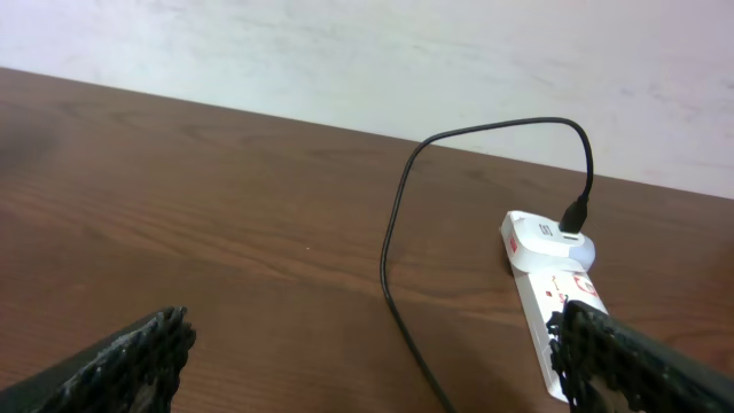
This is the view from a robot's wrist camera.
Relative to the jaws, the side-to-side position of the white adapter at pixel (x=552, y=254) is 16.1 centimeters right.
Along where the gripper points, the separation between its tips and the white adapter is 20.1 centimeters.
